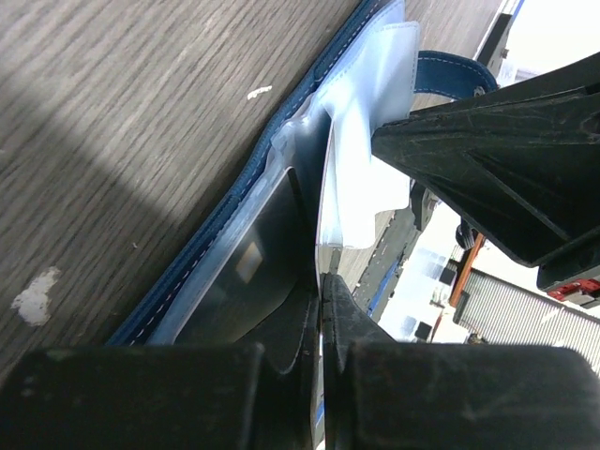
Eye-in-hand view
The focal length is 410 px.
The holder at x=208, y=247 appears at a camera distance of 4 inches.
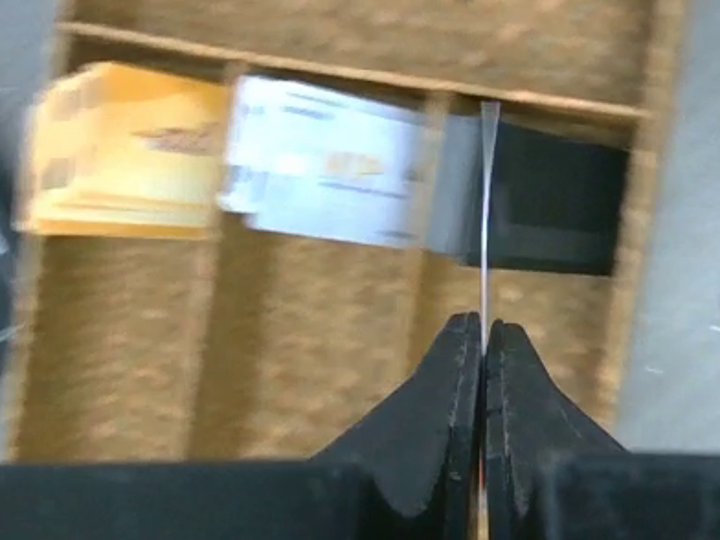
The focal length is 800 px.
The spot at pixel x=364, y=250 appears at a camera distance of 15 inches.
